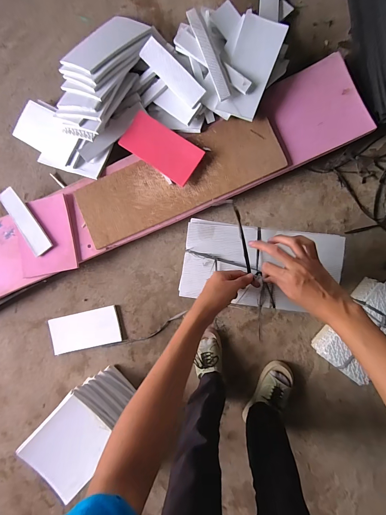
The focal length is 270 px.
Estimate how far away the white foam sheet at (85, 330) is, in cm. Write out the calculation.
Opposite edges: (51, 337), (119, 323)
Physical size ≈ 26.5 cm
Apparent size = √((119 − 51)² + (337 − 323)²) = 69 px
Distance = focal length × physical size / apparent size = 270 × 26.5 / 69 = 103.7 cm
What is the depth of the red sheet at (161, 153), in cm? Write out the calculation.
Opposite edges: (129, 126), (195, 169)
Physical size ≈ 26.2 cm
Apparent size = √((195 − 129)² + (169 − 126)²) = 79 px
Distance = focal length × physical size / apparent size = 270 × 26.2 / 79 = 89.5 cm
